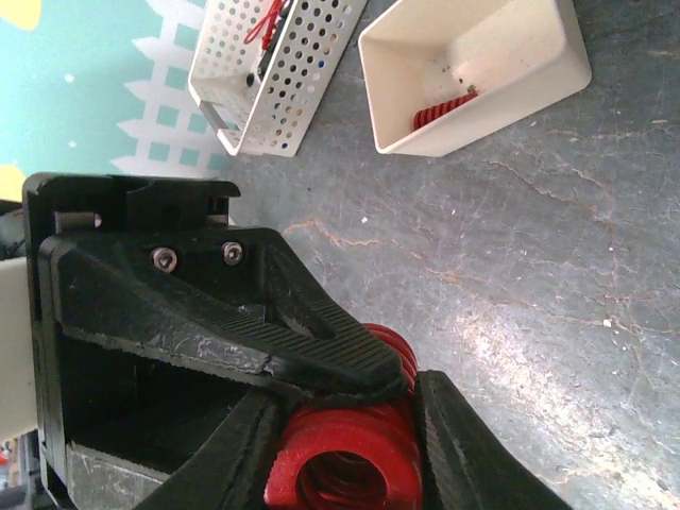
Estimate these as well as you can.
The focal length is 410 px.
**Pick the farther one: the surface at (358, 239) or the surface at (658, 458).**
Ranking the surface at (358, 239) and the surface at (658, 458) by depth, the farther comes out as the surface at (358, 239).

**how far behind the surface at (143, 488), depth-wise, is the surface at (639, 85)?**
The distance from the camera to the surface at (639, 85) minus the distance to the surface at (143, 488) comes out to 15.5 cm.

**Depth to the surface at (554, 148), please.**
Looking through the camera, the surface at (554, 148) is about 29.0 cm away.

**the surface at (636, 286) vs the surface at (465, 165), which is further away**
Between the surface at (636, 286) and the surface at (465, 165), the greater distance from the camera belongs to the surface at (465, 165).

**Find the real distance, not the image one, between the surface at (639, 85) and the surface at (358, 239).**
distance from the surface at (639, 85) to the surface at (358, 239) is roughly 26.2 cm

**how far between the surface at (143, 488) and the surface at (554, 148)**
The segment joining the surface at (143, 488) and the surface at (554, 148) has a length of 30.7 cm.

